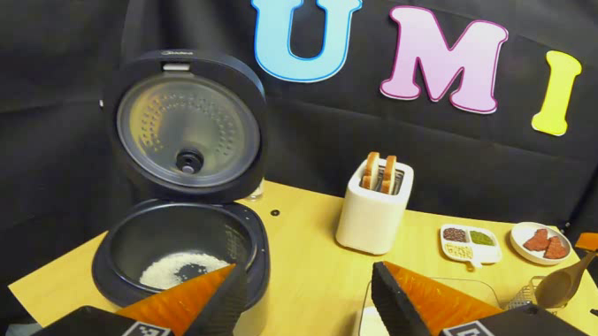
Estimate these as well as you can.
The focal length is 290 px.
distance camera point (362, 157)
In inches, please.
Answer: 31.1 inches.
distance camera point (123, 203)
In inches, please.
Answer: 38.7 inches.
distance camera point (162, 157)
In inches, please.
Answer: 15.4 inches.
